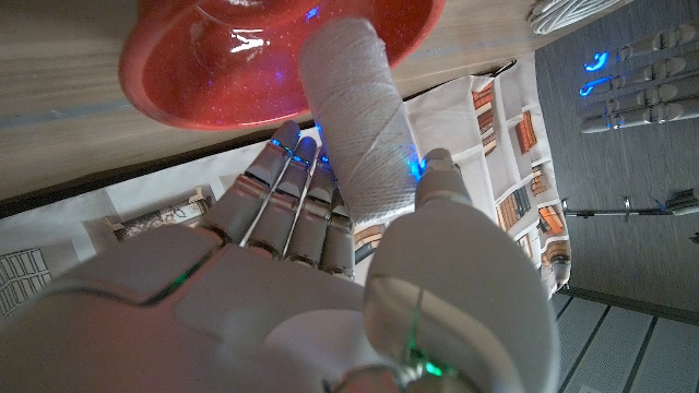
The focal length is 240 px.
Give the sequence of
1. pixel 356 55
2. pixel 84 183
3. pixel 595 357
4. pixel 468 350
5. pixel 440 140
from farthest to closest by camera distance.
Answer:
1. pixel 595 357
2. pixel 440 140
3. pixel 84 183
4. pixel 356 55
5. pixel 468 350

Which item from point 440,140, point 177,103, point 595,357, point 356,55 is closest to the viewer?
point 356,55

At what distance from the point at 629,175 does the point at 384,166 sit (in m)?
1.946

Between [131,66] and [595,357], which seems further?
[595,357]

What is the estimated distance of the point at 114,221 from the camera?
35.0cm

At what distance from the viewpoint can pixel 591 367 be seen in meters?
1.286

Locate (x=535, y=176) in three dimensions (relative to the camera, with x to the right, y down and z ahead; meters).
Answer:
(0.699, -0.089, 0.887)

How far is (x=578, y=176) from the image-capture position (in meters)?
1.492

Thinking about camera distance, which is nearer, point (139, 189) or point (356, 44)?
point (356, 44)

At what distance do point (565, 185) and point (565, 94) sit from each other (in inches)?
20.51

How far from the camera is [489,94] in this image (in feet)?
2.461

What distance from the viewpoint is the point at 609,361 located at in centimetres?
128.3

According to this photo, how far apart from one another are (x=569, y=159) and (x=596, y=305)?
0.901 m

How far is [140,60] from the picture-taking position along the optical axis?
0.083m

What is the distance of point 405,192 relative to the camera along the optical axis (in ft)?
0.372

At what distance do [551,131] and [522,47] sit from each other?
1.308 metres

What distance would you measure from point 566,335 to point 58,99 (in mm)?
2174

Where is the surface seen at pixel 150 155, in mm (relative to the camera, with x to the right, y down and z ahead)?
(-289, -64, 359)

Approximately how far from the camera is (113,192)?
1.140 ft

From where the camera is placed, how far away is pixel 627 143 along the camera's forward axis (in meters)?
1.280

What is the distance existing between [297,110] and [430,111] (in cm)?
55.0

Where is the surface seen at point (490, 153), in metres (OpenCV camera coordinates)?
(0.459, -0.143, 0.761)

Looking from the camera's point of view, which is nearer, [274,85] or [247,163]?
[274,85]
